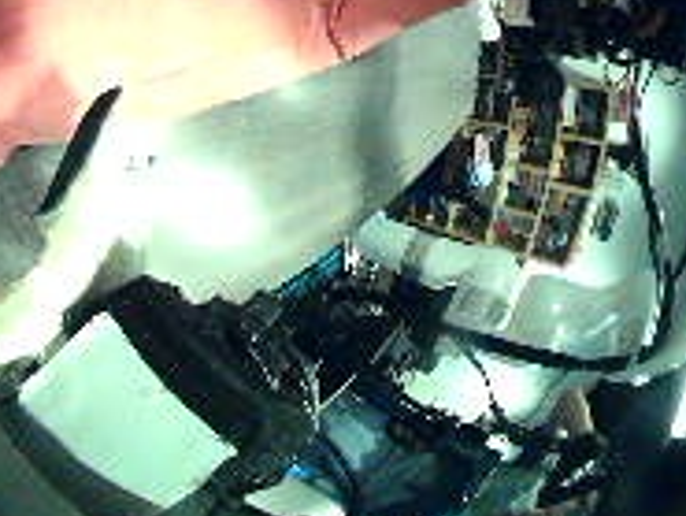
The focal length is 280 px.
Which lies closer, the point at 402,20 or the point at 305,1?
the point at 305,1

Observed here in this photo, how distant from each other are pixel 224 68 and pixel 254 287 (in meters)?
0.23

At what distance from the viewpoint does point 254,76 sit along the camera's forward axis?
17.2 cm

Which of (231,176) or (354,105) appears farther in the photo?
(354,105)

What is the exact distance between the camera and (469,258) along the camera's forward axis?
49.4cm

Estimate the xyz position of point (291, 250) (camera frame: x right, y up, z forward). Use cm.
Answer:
(-5.9, 0.7, 33.1)

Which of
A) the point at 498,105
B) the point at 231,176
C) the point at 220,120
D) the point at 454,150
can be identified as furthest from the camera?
the point at 498,105

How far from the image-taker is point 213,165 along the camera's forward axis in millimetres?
199

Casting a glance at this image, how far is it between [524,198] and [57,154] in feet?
9.10

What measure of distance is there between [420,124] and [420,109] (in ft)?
0.10

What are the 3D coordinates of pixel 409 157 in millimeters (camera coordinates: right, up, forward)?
(125, 169, 489)

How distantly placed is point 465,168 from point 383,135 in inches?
61.30

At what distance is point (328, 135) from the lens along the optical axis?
291 mm

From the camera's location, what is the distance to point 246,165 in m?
0.22

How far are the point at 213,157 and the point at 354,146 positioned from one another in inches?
7.75

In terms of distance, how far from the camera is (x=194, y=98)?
0.14 meters

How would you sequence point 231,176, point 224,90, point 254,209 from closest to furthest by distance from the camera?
1. point 224,90
2. point 231,176
3. point 254,209

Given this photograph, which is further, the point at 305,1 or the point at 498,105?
the point at 498,105

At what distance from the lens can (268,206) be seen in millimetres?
270

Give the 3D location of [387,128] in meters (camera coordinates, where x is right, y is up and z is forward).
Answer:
(0.072, 0.182, 0.387)

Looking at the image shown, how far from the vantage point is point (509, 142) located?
6.553 ft

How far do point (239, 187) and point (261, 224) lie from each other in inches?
2.07

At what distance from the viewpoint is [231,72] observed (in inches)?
6.13
